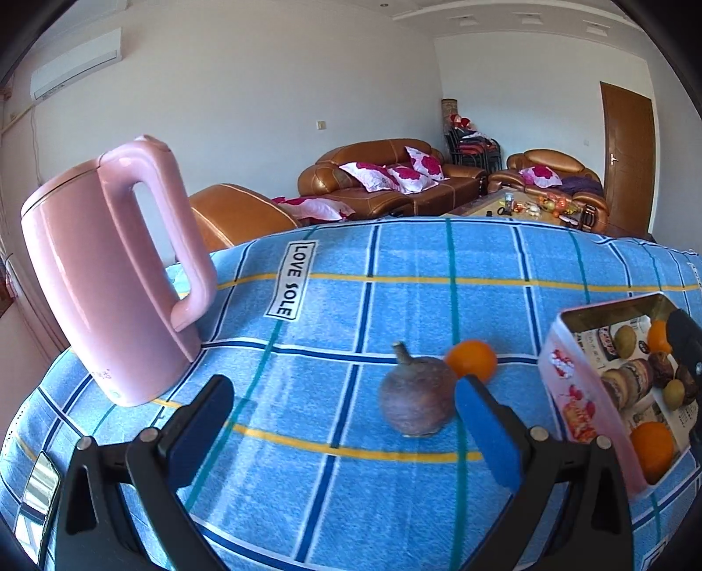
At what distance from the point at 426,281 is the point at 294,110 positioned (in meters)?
2.437

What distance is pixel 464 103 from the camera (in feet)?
9.729

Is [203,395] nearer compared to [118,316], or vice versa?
[203,395]

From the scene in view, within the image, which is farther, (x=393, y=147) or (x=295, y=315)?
(x=393, y=147)

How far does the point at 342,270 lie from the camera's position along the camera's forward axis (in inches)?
10.16

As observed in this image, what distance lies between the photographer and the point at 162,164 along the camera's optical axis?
13.8 centimetres

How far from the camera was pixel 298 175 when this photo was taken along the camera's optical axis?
221.9cm

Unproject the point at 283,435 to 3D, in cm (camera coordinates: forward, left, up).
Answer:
(15.7, 3.9, -8.8)

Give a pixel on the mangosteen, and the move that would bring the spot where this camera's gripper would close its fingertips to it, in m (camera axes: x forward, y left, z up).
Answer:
[416, 406], offset (-0.002, -0.038, -0.021)

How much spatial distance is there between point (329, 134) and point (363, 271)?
254.9 centimetres

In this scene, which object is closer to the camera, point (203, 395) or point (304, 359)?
point (203, 395)

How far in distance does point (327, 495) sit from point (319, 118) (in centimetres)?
271.8

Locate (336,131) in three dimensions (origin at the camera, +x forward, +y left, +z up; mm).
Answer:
(2290, 66, 1668)

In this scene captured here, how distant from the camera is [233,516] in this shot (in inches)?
4.26

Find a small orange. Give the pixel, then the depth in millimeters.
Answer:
(471, 360), 158 millimeters

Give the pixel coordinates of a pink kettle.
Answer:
(109,272)

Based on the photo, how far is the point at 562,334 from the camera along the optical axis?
5.35 inches

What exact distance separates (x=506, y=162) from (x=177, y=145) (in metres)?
3.771

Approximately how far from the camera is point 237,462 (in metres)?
0.141

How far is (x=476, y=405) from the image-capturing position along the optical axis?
0.282ft
